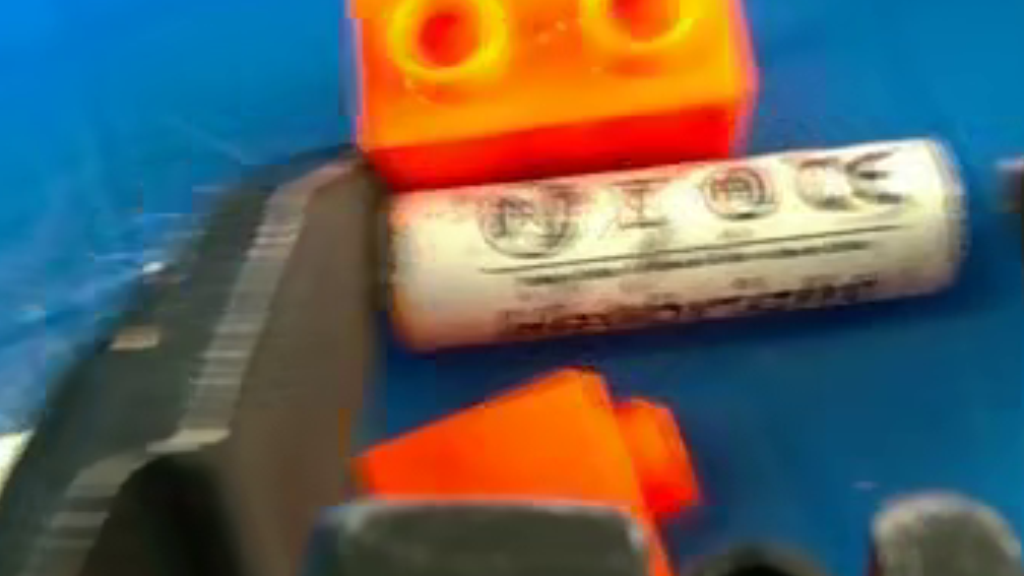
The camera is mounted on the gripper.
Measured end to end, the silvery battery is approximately 4.9cm.
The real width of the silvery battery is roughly 1.3cm.
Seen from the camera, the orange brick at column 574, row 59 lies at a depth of 10.0cm.
